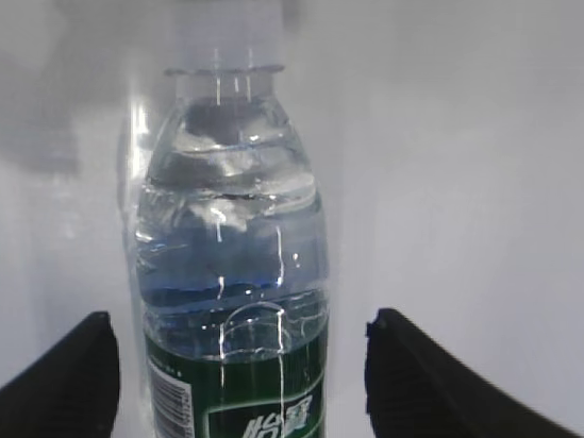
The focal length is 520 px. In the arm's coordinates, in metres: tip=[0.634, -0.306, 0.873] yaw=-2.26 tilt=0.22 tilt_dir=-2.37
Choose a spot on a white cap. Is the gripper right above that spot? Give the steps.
White cap: at (220, 33)
Going straight down, the gripper lands at: (222, 274)
Error right in the image ≈ 0.004 m
Error up in the image ≈ 0.060 m
Image right, in the arm's axes = (cos(yaw), sin(yaw)) = (cos(-2.26), sin(-2.26)) = (-0.636, -0.772)
Image up, in the arm's axes = (-sin(yaw), cos(yaw)) = (0.772, -0.636)
Move = error right · image right + error up · image up = 0.004 · (-0.636, -0.772) + 0.060 · (0.772, -0.636) = (0.044, -0.041) m
Target = tip + move = (0.634, -0.306) + (0.044, -0.041) = (0.678, -0.347) m
Length of the move = √(0.044² + (-0.041)²) = 0.060 m
Lined up (within 0.02 m)? 0.060 ≥ 0.02, so no
